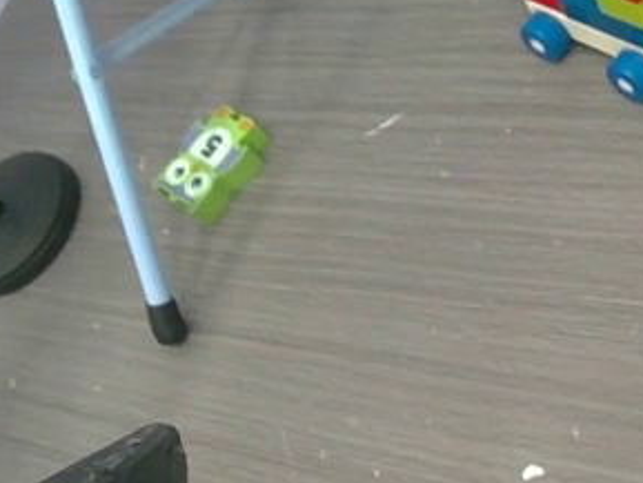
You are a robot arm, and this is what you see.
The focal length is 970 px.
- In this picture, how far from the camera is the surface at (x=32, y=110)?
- 78.6 centimeters, roughly.
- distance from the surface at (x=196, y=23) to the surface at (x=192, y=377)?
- Estimated: 28.2 centimeters.
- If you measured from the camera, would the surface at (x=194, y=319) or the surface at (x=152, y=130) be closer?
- The surface at (x=194, y=319) is nearer.
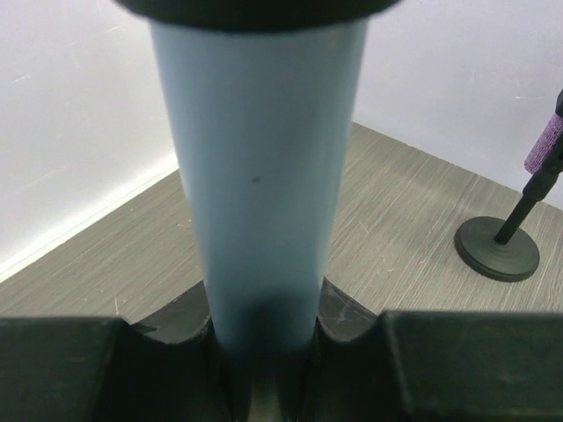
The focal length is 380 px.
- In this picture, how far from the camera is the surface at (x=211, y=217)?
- 5.3 centimeters, roughly.
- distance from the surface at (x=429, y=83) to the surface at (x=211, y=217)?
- Estimated: 70.3 centimeters.
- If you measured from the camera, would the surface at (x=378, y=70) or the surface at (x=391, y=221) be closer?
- The surface at (x=391, y=221) is nearer.
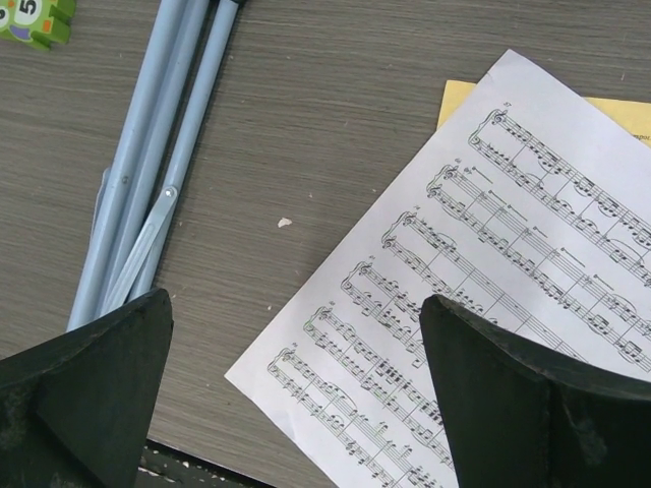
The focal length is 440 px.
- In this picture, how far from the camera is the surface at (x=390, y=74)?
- 30.5 centimeters, roughly.
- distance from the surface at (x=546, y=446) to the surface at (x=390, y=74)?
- Estimated: 27.5 centimeters.
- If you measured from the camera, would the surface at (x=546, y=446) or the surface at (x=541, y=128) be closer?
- The surface at (x=546, y=446) is nearer.
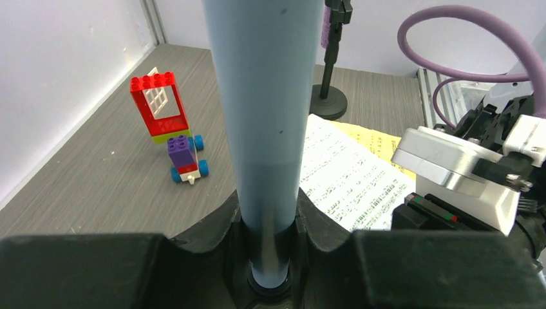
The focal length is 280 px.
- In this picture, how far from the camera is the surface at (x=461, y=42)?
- 63.5 centimeters, roughly.
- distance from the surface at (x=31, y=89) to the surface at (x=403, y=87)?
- Estimated: 76.1 centimeters.
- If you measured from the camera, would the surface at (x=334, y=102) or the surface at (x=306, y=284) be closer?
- The surface at (x=306, y=284) is nearer.
